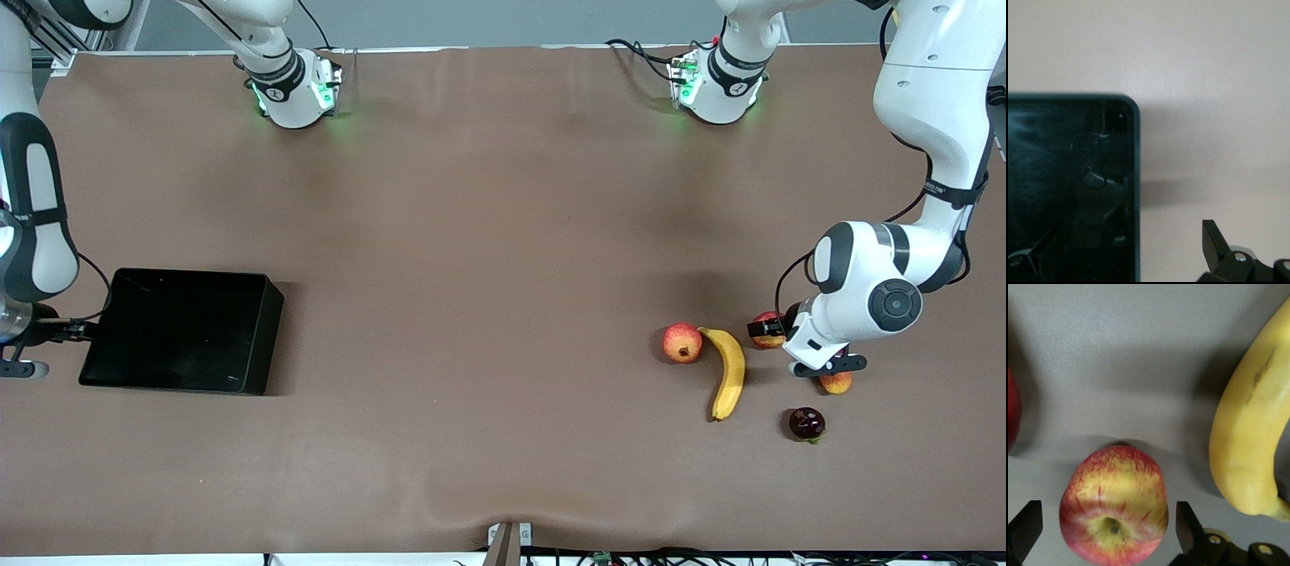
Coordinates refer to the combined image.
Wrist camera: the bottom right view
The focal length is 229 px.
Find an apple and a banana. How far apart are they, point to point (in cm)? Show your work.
Apple: pixel (1114, 505), depth ≈ 12.5 cm
Banana: pixel (1257, 412), depth ≈ 12.8 cm
Difference across the image ≈ 9.6 cm
Depth difference = 12.8 - 12.5 = 0.3 cm
Distance = √(difference across the image² + depth difference²) = √(9.6² + 0.3²) = 9.6 cm
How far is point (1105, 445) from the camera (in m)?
0.18
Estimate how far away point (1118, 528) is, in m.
0.14
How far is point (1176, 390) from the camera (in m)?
0.17
